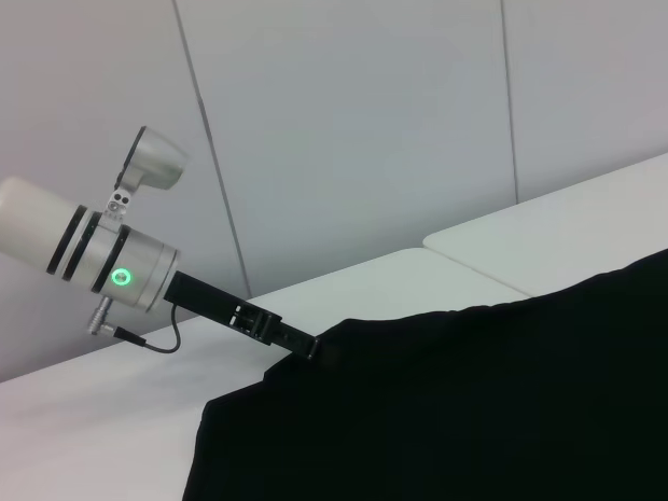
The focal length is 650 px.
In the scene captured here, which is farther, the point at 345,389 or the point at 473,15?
the point at 473,15

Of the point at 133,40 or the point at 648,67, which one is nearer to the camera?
the point at 133,40

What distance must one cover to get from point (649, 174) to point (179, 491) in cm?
74.8

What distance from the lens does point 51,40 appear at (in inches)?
25.59

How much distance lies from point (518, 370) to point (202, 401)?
0.269 metres

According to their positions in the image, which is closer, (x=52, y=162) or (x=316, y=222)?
(x=52, y=162)

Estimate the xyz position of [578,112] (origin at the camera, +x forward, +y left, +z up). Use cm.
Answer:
(91.4, -34.0, 19.2)

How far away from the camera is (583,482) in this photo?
0.394 meters

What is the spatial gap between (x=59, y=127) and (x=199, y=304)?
29.8cm

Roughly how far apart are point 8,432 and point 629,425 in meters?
0.508

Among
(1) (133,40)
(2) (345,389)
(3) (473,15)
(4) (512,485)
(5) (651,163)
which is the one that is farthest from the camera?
(5) (651,163)

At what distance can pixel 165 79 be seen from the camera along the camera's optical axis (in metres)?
0.699

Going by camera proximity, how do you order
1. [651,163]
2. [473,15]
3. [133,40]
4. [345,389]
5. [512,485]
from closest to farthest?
[512,485], [345,389], [133,40], [473,15], [651,163]

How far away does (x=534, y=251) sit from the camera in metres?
0.733

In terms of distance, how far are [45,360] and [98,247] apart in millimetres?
343

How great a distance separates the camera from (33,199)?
44.0 centimetres

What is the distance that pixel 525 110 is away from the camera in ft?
2.896

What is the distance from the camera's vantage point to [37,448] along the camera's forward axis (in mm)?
550

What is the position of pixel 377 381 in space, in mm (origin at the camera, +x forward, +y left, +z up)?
(530, -35, -107)

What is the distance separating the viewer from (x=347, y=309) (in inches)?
27.07

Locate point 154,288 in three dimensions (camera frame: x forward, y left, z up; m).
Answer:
(0.473, 0.129, -0.027)

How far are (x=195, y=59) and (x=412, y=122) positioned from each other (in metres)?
0.278

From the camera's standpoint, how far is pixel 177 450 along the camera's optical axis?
0.510 m
